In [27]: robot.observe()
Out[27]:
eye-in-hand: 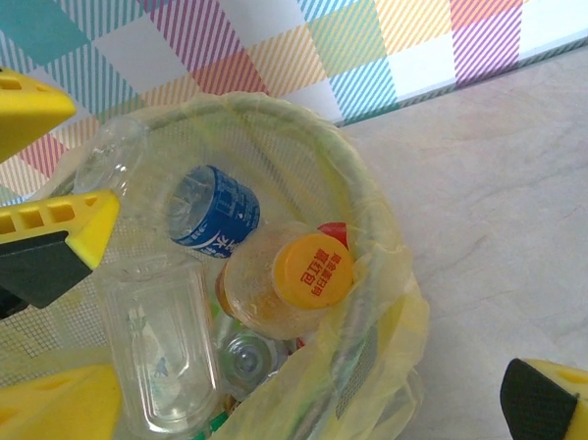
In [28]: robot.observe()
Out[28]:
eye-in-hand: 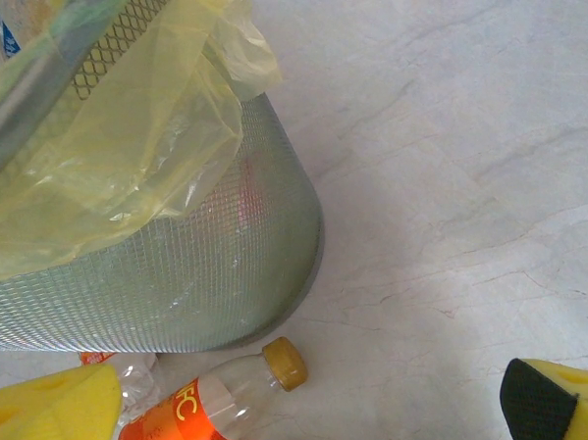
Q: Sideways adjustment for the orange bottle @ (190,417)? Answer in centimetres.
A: left 8.5 cm
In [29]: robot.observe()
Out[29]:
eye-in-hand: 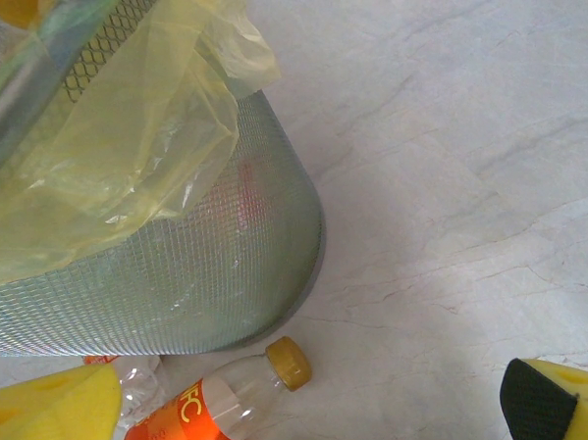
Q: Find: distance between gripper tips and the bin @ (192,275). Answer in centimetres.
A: 11.8 cm
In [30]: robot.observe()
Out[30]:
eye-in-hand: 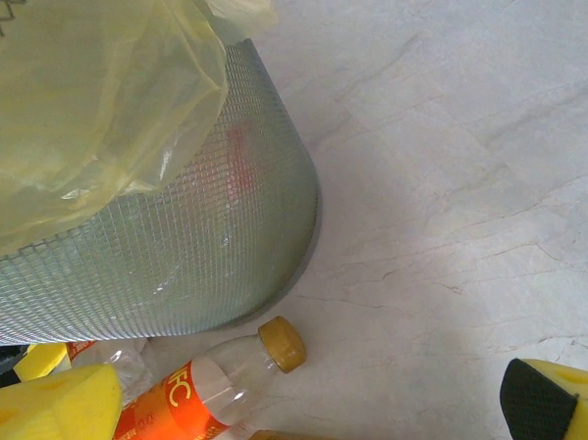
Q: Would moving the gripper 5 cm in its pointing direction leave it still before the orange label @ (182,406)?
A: yep
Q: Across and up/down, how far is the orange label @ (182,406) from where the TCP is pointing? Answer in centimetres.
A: left 8.7 cm / down 15.1 cm
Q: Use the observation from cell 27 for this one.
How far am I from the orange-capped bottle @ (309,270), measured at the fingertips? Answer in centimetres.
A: 7.6 cm
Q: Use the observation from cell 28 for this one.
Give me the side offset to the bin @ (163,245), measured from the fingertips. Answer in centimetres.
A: left 6.3 cm
